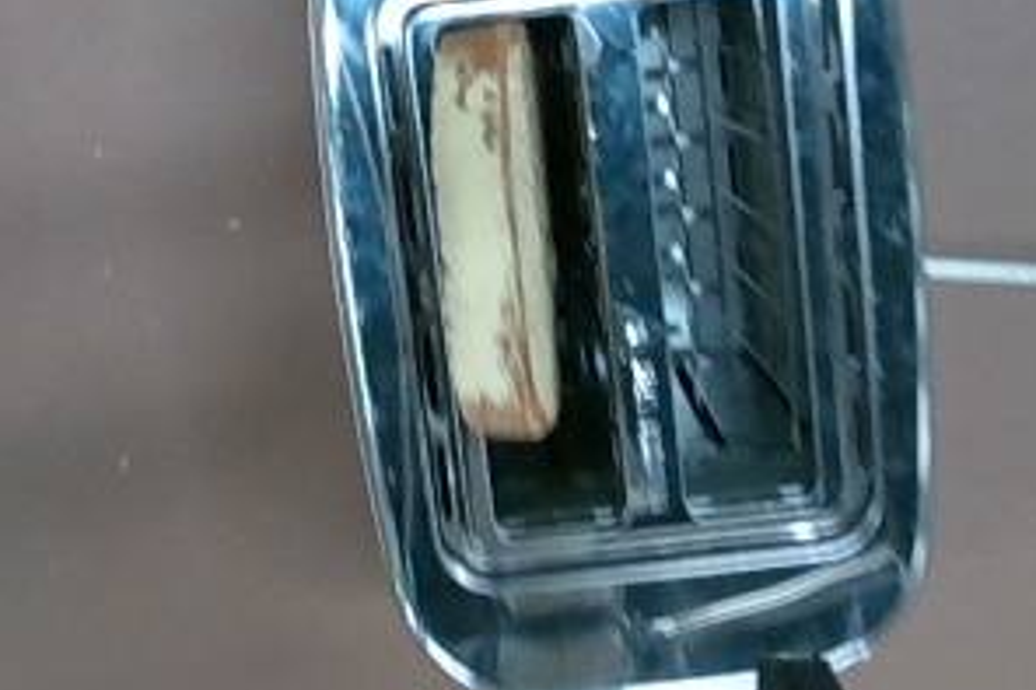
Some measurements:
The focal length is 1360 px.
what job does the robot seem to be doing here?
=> loading or unloading a toaster
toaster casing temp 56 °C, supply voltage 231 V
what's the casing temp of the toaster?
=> The toaster casing is at 56 °C.
Roughly how long would you say the toast at pixel (495, 271) is? (Unit: centimeters) Leave out the unit.
=> 10.3
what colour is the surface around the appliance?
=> greyish brown
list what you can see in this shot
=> A shiny two-slot toaster with a slice of bread in one slot, a pale cable and a brown surface.
